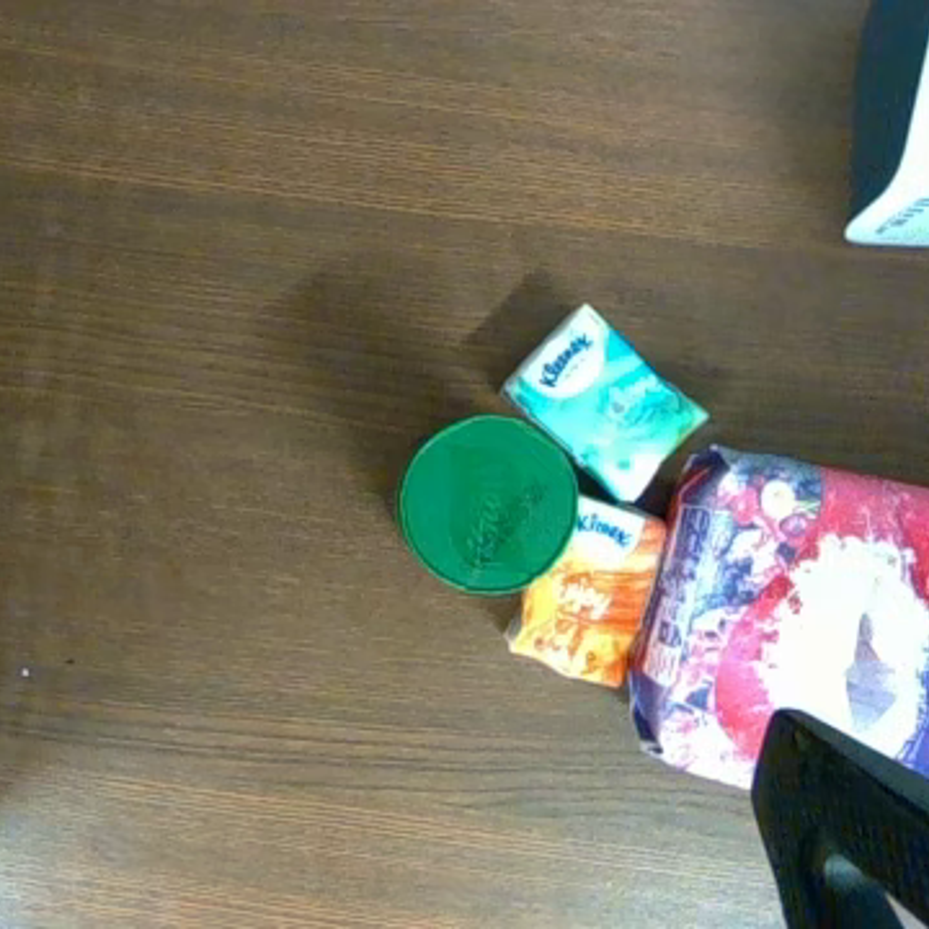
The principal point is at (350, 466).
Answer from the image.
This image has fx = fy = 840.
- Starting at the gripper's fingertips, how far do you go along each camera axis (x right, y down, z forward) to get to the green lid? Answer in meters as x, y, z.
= (0.051, -0.021, 0.215)
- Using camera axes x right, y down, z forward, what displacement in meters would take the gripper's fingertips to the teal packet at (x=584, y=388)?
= (0.101, -0.067, 0.265)
